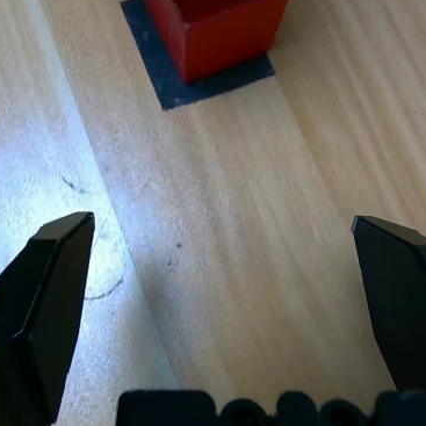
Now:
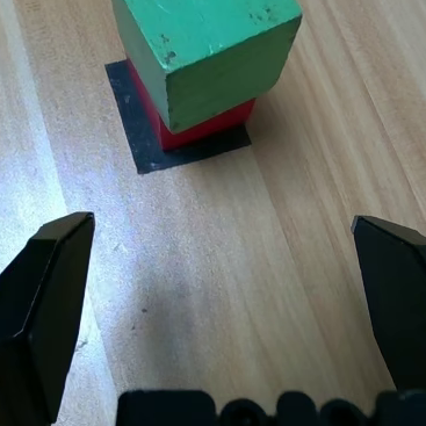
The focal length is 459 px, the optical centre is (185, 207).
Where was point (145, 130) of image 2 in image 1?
[166, 66]
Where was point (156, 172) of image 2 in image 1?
[180, 107]
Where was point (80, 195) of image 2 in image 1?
[105, 135]
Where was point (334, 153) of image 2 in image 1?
[361, 79]
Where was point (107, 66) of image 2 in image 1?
[122, 4]
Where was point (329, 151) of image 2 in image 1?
[355, 77]
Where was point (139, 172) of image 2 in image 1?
[164, 108]
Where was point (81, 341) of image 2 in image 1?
[118, 280]
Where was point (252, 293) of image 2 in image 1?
[287, 222]
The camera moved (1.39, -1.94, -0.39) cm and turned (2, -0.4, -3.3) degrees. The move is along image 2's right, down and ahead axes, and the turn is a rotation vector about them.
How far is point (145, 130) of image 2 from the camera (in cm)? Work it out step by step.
In image 1: (166, 66)
Lens distortion: small
Without the rotation = (166, 66) rotated by (-2, 0.4, 3.3) degrees = (177, 83)
Disparity in y = 83 - 130 = -47 px
Pixels from centre = 83 - 207 = -124 px
Depth = (focal length * move down - pixels from centre * move ahead) / disparity = (459 * (-1.94) - (-124) * (-0.39)) / (-47) = (-890.46 - 48.36) / (-47) = -938.82 / (-47) = 20.0 cm
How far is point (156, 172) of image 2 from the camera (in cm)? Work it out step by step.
In image 1: (180, 107)
Lens distortion: small
Without the rotation = (180, 107) rotated by (-2, 0.4, 3.3) degrees = (188, 124)
Disparity in y = 124 - 172 = -48 px
Pixels from centre = 124 - 207 = -83 px
Depth = (focal length * move down - pixels from centre * move ahead) / disparity = (459 * (-1.94) - (-83) * (-0.39)) / (-48) = (-890.46 - 32.37) / (-48) = -922.83 / (-48) = 19.2 cm
